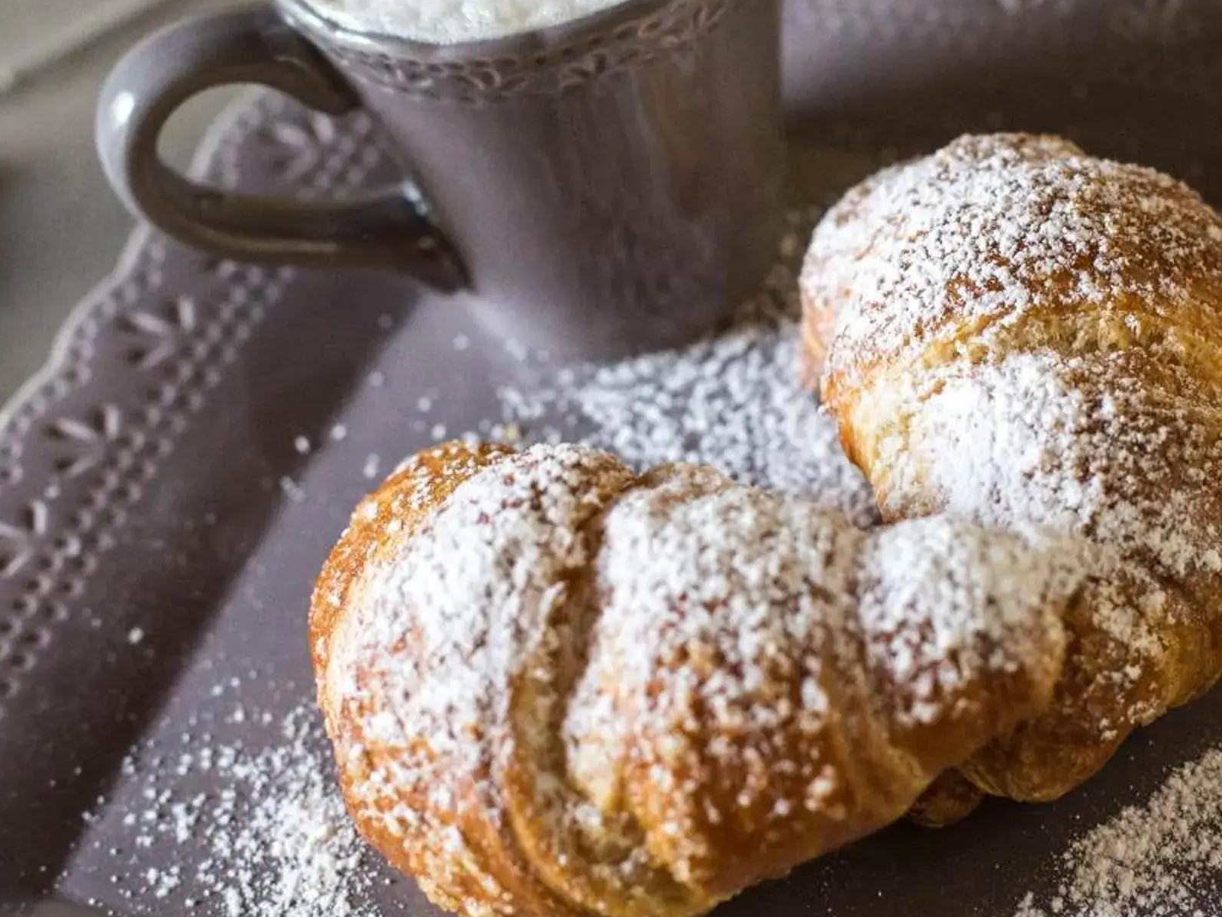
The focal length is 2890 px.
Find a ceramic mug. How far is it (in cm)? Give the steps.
Pixel: (509, 140)
Edges: (97, 146), (777, 140)
Apparent span = √((777 − 97)² + (146 − 140)²) = 680 px
Real span ≈ 9.6 cm
Distance from the camera = focal length × real span / apparent span = 2890 × 9.6 / 680 = 40.8 cm
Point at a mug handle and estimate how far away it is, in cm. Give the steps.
Pixel: (253, 215)
Edges: (115, 64), (459, 288)
Apparent span = √((459 − 115)² + (288 − 64)²) = 411 px
Real span ≈ 5.8 cm
Distance from the camera = focal length × real span / apparent span = 2890 × 5.8 / 411 = 40.8 cm
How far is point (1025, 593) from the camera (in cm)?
34.7
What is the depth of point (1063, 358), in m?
0.370
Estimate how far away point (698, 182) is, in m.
0.418
